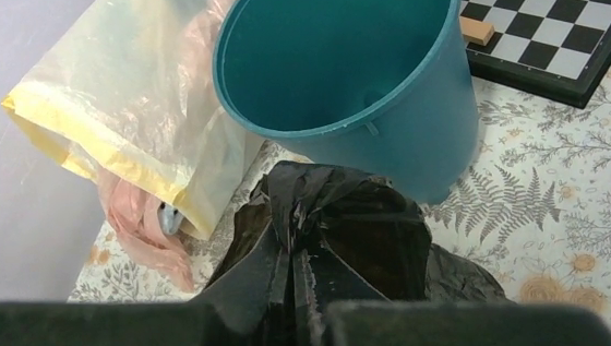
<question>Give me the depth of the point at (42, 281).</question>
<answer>33.4 inches.</answer>
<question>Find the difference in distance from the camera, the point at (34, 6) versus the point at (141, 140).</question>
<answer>7.7 inches.</answer>
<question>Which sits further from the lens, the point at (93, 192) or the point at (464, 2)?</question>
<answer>The point at (93, 192).</answer>
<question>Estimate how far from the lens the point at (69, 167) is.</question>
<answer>30.9 inches.</answer>
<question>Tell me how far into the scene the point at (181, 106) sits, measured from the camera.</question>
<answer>23.0 inches.</answer>
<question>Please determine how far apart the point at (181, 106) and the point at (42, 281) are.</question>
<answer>19.9 inches.</answer>
